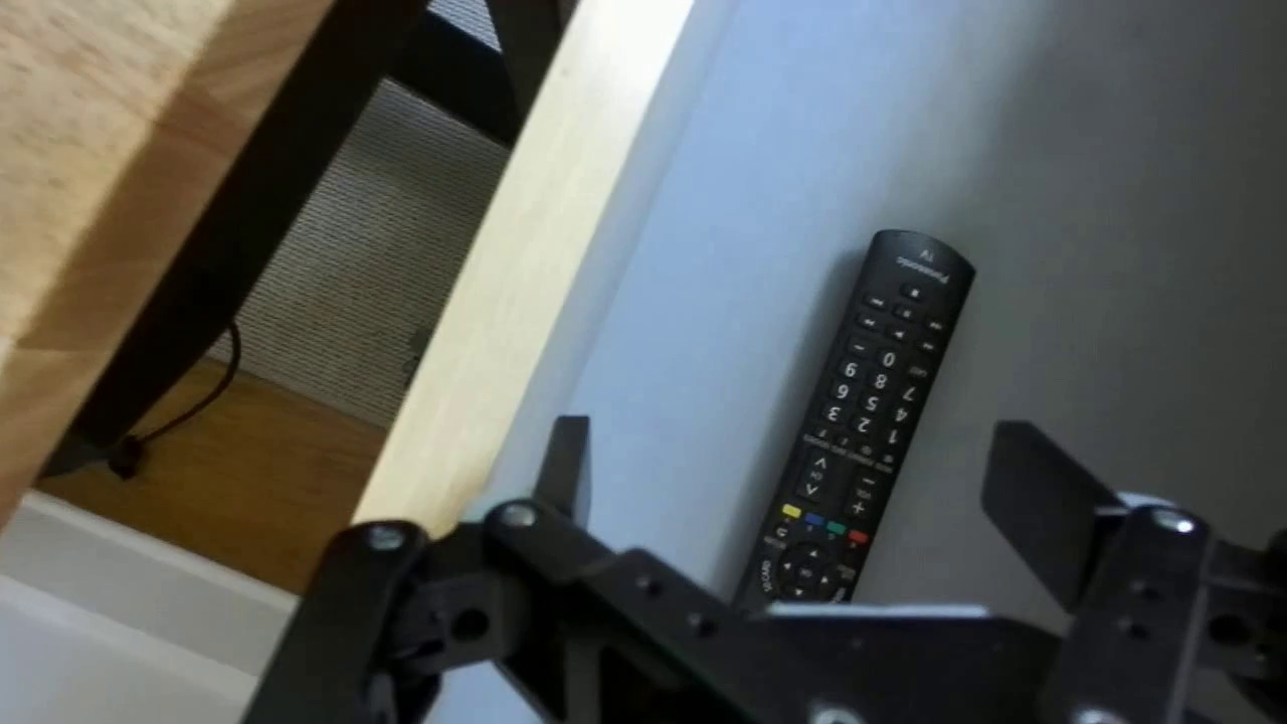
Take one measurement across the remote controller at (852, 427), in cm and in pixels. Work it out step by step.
Real size ≈ 4.8 cm
Endpoints: (808, 410), (908, 449)
Apparent size = √((908 - 808)² + (449 - 410)²) = 107 px
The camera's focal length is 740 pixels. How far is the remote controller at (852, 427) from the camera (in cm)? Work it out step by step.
Depth = focal length · real size / apparent size = 740 · 4.8 / 107 = 33.2 cm
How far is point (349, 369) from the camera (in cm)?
87.9
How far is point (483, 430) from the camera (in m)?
0.165
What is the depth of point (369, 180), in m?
0.880
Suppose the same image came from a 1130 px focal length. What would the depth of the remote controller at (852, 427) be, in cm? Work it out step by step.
Depth = focal length · real size / apparent size = 1130 · 4.8 / 107 = 50.7 cm
